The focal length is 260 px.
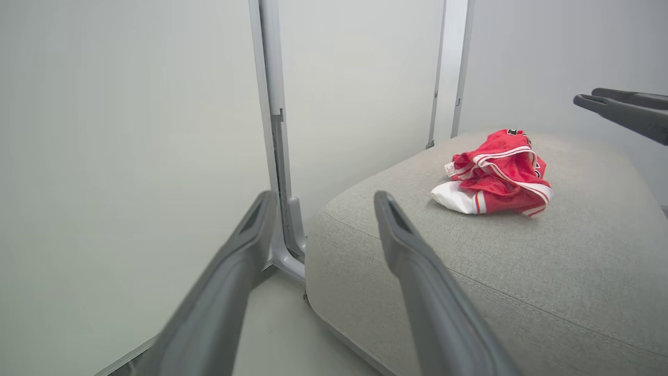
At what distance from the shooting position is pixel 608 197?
41.3cm

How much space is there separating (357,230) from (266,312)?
42.2cm

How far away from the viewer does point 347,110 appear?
33.92 inches

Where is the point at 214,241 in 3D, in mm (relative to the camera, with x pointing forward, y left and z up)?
(591, 279, -144)

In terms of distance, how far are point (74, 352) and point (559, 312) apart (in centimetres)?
73.3

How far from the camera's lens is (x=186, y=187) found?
516 millimetres

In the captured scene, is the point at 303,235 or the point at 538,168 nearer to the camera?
the point at 538,168

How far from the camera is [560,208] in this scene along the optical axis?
38.9cm

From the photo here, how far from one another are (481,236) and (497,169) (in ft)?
0.35

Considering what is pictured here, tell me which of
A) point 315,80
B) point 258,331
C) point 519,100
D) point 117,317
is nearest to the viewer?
point 117,317

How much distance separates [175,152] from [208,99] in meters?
0.12

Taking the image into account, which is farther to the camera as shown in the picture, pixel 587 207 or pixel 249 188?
pixel 249 188

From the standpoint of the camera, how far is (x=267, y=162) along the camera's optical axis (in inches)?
26.03

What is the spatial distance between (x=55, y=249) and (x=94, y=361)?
0.24 metres

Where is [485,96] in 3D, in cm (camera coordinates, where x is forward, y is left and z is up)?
(125.4, -75.2, 41.2)

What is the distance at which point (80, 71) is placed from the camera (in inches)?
14.06

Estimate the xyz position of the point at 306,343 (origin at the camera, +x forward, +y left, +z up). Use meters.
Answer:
(0.585, 0.064, -0.382)

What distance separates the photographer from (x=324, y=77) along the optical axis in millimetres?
746

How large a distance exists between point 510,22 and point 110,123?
56.80 inches

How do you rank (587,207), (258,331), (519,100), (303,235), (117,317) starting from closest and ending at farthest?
(587,207)
(117,317)
(258,331)
(303,235)
(519,100)

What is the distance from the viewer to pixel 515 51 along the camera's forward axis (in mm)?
1102

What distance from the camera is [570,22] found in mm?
943

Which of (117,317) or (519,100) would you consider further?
(519,100)
